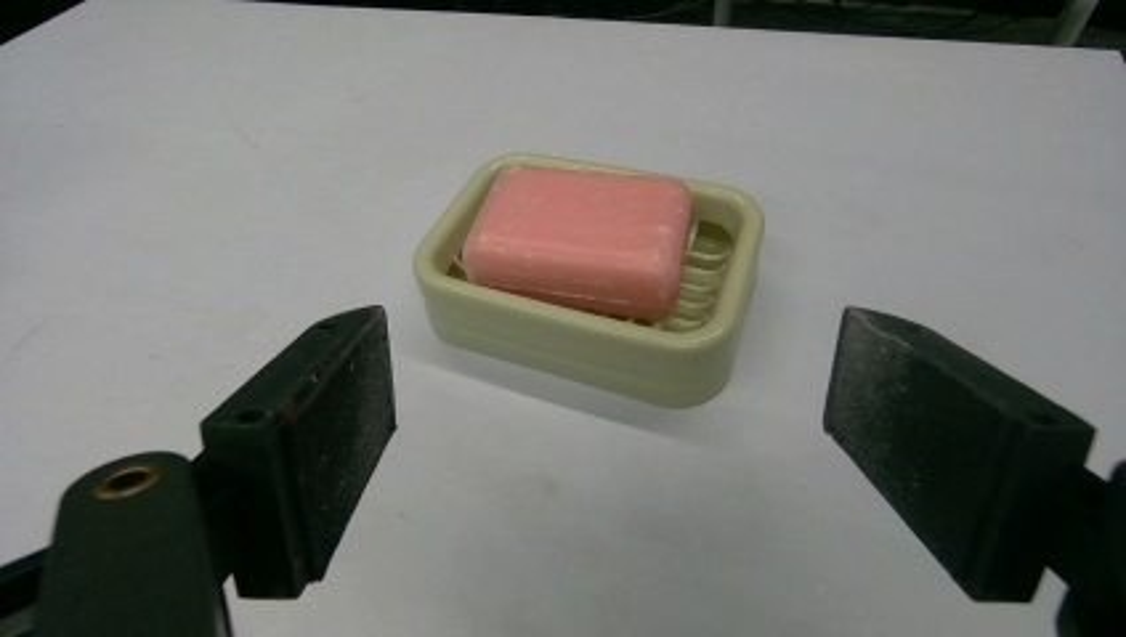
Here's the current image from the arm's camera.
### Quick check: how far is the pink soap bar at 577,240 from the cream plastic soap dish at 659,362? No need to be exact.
0.05m

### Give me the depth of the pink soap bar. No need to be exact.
0.20m

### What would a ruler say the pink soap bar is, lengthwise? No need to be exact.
0.07m

